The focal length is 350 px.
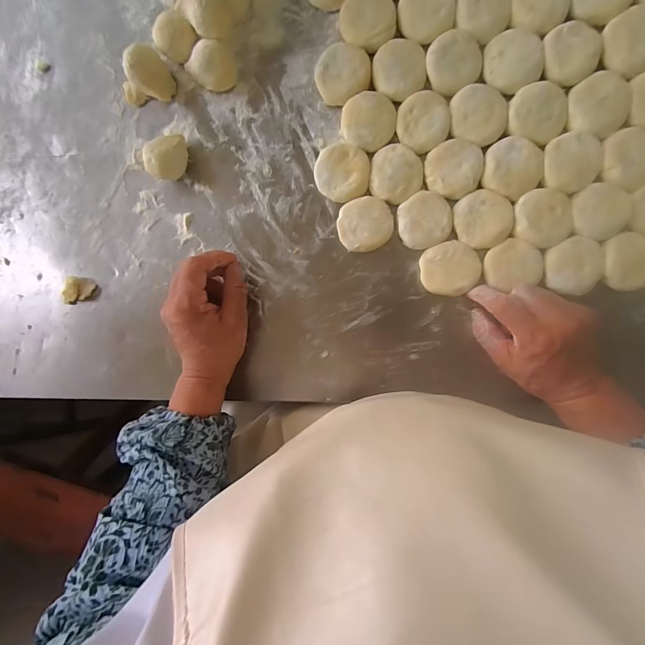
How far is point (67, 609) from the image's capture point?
26.0 centimetres

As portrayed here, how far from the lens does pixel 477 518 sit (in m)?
0.163

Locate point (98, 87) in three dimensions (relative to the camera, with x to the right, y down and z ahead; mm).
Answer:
(-252, -265, 391)

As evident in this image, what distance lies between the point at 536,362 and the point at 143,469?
1.249 ft

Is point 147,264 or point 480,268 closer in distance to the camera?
point 480,268

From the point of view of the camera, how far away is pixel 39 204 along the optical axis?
41.3cm

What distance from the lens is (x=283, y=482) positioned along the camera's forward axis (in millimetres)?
213

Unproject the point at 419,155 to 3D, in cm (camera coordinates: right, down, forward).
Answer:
(10.2, -17.5, 36.3)

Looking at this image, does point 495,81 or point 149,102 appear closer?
point 495,81

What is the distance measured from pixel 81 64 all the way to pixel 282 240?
299 millimetres

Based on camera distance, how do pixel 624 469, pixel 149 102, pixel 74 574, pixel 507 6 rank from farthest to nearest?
pixel 149 102 > pixel 507 6 > pixel 74 574 > pixel 624 469

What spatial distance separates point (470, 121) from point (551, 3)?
12.7 cm

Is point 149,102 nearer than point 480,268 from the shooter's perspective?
No

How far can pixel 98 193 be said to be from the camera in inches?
15.94

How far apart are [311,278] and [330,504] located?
0.248 m

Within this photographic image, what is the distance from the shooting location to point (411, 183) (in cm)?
36.4

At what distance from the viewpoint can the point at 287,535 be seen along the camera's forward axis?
7.09 inches

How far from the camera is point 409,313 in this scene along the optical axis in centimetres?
38.2

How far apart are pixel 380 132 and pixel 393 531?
35.3 cm

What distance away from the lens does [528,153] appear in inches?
13.53

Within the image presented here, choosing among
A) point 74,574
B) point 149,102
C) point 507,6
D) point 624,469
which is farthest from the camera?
point 149,102

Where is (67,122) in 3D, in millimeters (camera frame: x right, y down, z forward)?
(-295, -231, 399)

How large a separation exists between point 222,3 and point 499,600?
0.499m
